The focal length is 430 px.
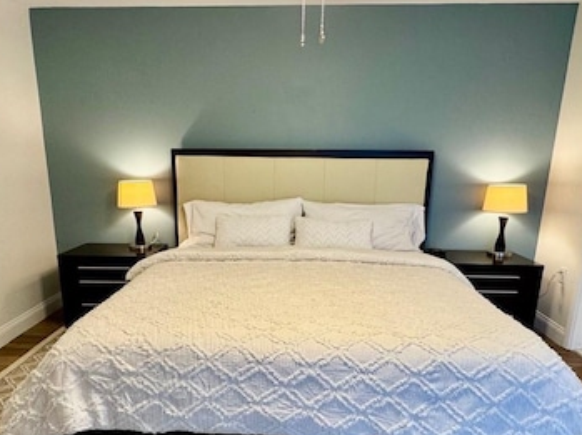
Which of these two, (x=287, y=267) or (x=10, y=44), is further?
(x=10, y=44)

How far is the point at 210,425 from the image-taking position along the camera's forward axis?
149 cm

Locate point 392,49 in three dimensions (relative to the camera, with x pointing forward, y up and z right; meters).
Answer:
(3.42, 1.23, 0.75)

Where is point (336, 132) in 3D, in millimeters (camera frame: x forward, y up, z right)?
(3504, 643, 341)

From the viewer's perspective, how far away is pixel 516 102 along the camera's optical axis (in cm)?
345

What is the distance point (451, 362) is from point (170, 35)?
10.1 feet

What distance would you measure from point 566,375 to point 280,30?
2918mm

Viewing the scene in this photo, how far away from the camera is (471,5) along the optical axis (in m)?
3.36

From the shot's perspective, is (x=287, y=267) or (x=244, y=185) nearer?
(x=287, y=267)

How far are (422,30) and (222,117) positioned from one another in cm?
162

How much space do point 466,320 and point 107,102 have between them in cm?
308

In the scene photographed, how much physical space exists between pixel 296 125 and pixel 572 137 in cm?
201

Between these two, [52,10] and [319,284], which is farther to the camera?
[52,10]

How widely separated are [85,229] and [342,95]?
2.40m

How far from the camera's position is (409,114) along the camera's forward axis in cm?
348

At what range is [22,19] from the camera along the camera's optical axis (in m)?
3.28

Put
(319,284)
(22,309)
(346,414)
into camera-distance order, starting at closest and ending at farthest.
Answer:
1. (346,414)
2. (319,284)
3. (22,309)

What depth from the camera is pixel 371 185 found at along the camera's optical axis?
3446 millimetres

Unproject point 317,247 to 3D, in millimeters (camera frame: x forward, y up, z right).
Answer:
(2946, -227, 174)

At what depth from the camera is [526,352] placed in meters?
1.53

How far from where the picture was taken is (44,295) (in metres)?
3.43

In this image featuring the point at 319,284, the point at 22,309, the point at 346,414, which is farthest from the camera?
the point at 22,309

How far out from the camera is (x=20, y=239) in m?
3.13
